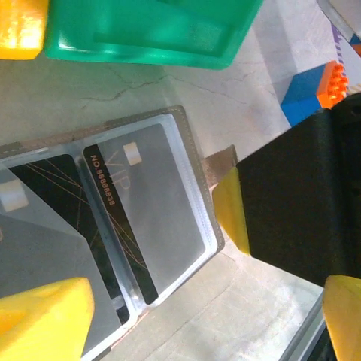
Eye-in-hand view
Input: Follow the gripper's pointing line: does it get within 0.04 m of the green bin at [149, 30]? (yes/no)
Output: No
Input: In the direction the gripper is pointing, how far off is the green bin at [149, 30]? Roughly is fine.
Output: 9 cm
